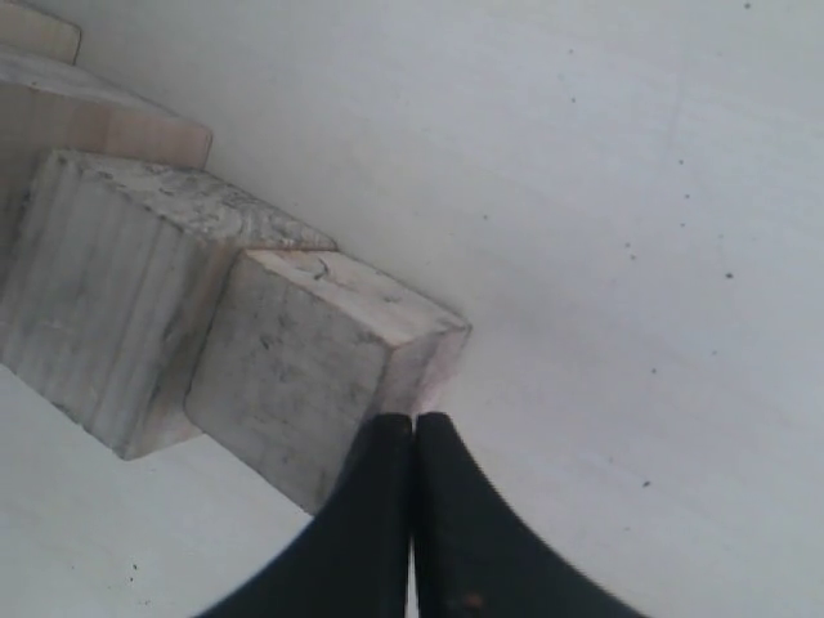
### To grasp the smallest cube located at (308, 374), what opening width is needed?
39 millimeters

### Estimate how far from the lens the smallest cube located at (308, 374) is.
119 millimeters

